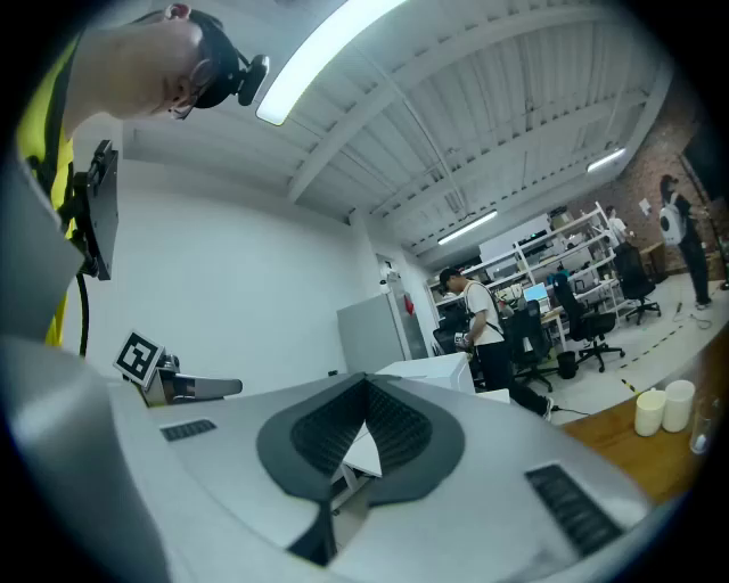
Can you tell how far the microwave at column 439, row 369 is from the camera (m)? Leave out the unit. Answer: 0.647
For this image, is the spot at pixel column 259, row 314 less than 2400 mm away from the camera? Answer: yep
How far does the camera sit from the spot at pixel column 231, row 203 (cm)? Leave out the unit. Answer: 114.5
